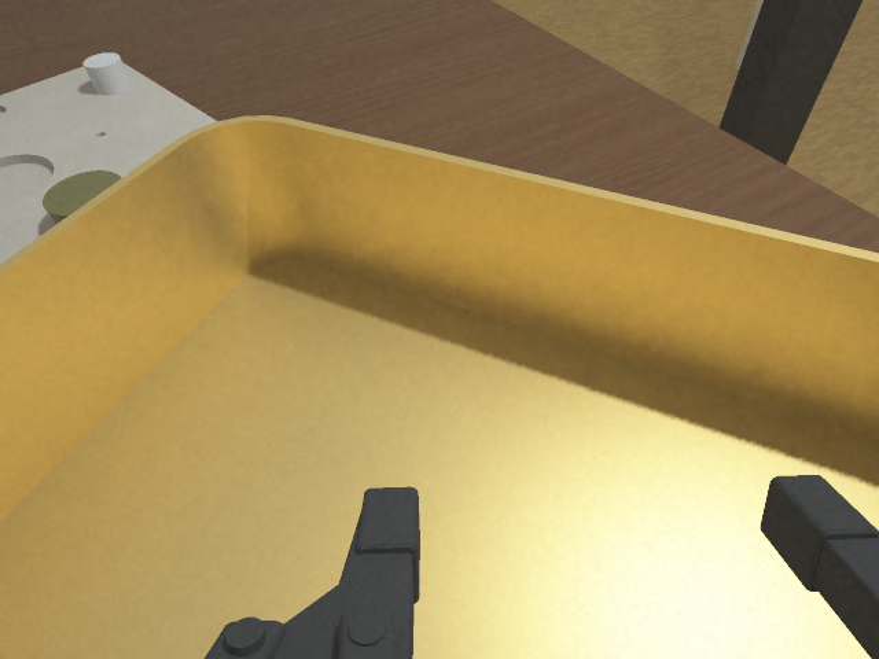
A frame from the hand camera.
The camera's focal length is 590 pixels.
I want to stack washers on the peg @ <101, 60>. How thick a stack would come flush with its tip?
0.7 inches

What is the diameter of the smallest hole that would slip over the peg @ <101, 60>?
0.8 inches

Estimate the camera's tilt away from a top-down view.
42 deg

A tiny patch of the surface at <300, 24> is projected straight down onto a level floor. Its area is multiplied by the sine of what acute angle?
90 deg

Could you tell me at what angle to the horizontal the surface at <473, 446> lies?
0 deg

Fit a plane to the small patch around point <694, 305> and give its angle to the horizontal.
90 deg

